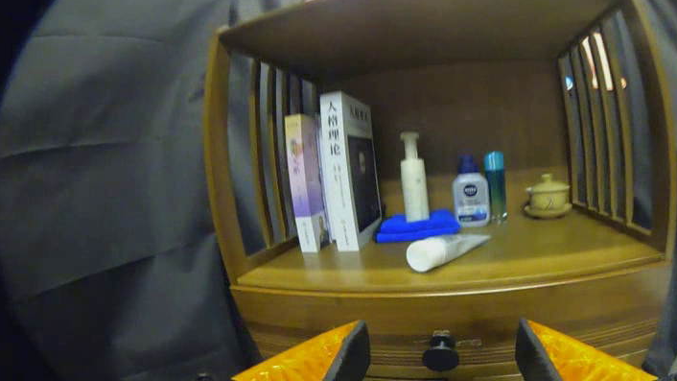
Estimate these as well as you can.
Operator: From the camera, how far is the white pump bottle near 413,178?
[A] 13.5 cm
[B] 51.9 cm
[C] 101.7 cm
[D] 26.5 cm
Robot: B
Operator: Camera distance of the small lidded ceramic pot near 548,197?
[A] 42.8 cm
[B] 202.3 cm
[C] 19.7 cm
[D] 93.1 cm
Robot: A
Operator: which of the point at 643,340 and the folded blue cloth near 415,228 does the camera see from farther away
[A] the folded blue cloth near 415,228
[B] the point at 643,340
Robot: A
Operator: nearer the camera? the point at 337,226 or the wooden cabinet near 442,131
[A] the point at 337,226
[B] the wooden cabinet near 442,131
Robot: A
